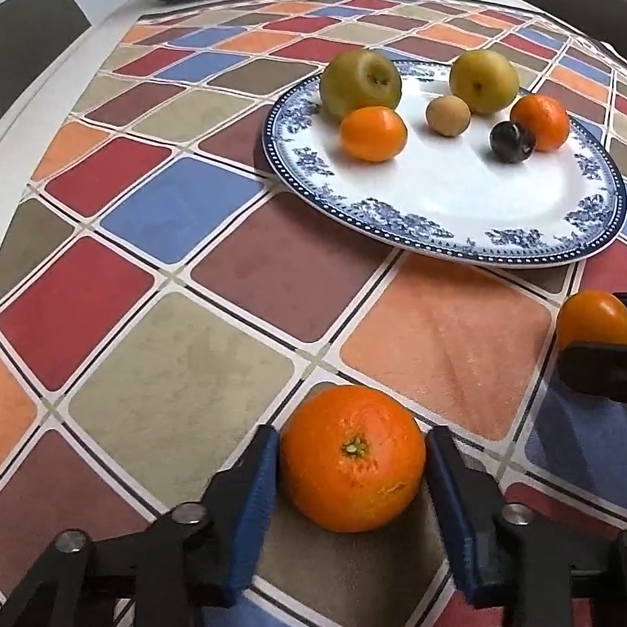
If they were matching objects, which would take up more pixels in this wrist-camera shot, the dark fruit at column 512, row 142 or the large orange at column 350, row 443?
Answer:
The large orange.
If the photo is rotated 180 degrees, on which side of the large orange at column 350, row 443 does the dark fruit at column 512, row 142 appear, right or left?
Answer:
Left.
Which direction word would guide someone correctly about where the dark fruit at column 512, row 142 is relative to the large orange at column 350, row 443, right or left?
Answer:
Right.
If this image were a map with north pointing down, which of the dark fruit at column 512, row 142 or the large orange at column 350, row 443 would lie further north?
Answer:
The large orange.
